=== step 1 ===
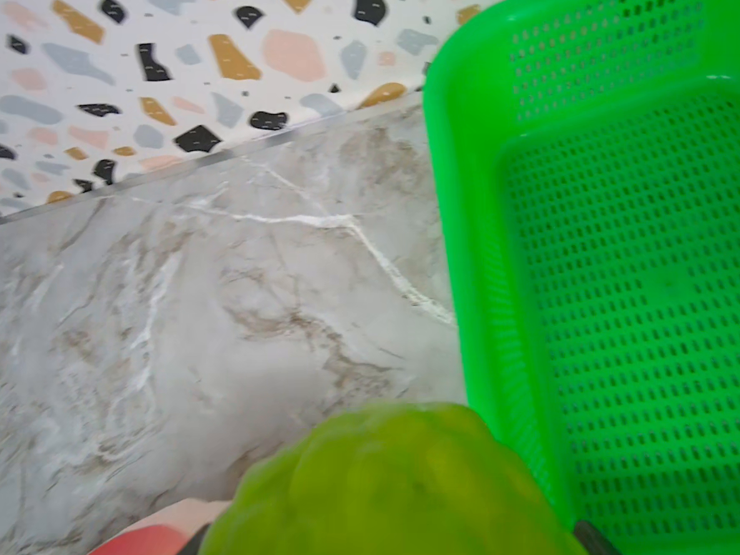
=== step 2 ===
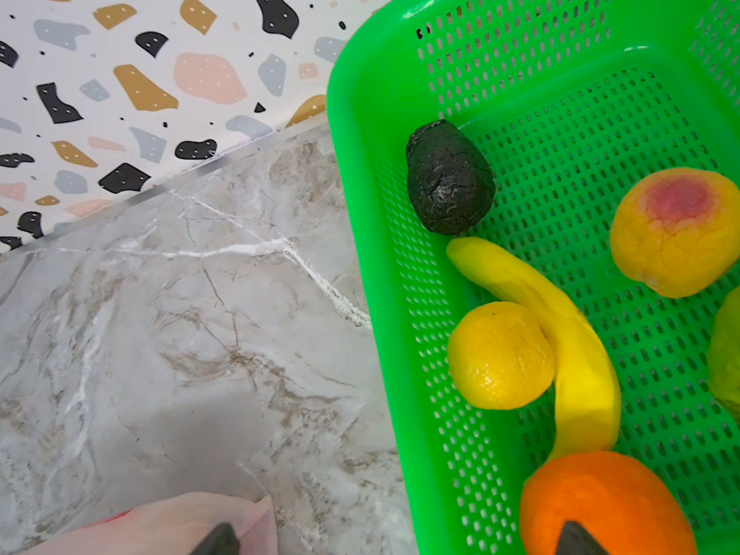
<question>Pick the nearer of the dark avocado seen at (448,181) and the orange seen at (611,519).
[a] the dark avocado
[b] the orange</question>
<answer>b</answer>
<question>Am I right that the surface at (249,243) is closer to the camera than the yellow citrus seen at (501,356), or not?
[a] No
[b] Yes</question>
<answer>a</answer>
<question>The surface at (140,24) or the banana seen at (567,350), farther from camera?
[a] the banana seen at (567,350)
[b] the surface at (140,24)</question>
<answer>b</answer>
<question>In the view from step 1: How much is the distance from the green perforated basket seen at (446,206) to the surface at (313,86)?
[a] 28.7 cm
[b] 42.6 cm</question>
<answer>a</answer>
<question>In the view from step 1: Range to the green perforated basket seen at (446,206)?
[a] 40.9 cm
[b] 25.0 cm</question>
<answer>b</answer>
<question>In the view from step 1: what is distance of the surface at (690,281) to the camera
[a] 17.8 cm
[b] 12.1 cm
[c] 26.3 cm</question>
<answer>c</answer>
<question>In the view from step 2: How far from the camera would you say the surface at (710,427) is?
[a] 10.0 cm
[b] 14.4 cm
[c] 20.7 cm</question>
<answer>c</answer>
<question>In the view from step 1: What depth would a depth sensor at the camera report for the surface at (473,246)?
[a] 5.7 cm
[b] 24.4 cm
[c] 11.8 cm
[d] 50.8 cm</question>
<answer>b</answer>
